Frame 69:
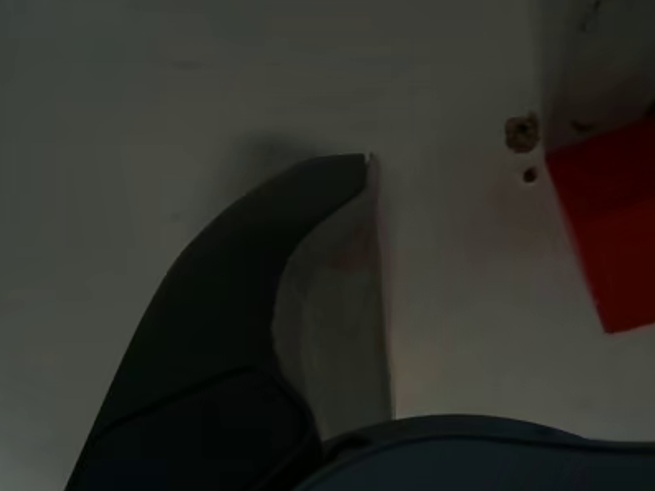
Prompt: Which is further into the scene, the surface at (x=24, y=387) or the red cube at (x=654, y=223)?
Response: the surface at (x=24, y=387)

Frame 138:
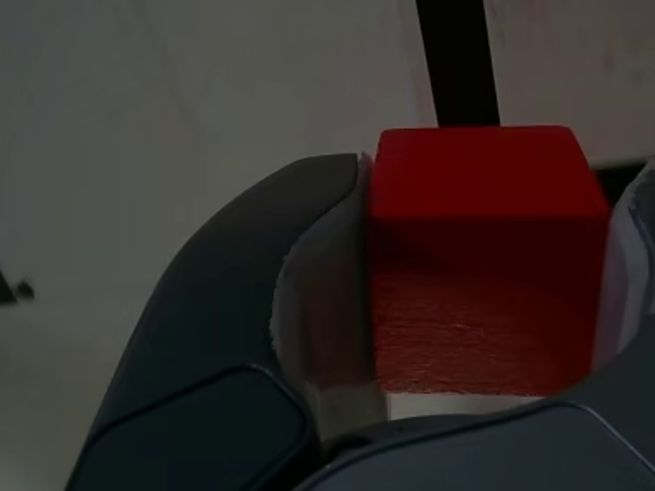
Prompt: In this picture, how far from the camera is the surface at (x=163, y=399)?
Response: about 7.6 centimetres

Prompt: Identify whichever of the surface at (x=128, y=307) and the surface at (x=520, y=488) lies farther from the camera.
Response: the surface at (x=128, y=307)

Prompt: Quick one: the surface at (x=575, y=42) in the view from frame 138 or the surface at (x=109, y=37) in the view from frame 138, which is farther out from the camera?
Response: the surface at (x=109, y=37) in the view from frame 138

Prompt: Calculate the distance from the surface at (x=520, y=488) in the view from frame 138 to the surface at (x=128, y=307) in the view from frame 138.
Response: about 20.7 centimetres

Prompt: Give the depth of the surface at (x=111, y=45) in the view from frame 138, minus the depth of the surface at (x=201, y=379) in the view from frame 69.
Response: 12.2 centimetres

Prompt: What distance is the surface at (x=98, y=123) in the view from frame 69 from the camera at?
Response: about 19.8 centimetres

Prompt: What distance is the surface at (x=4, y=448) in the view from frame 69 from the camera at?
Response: about 29.1 centimetres

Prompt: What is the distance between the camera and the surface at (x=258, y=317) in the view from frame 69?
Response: about 8.2 centimetres

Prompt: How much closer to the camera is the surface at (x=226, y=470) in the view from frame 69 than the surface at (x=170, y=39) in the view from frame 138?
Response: 12.7 centimetres

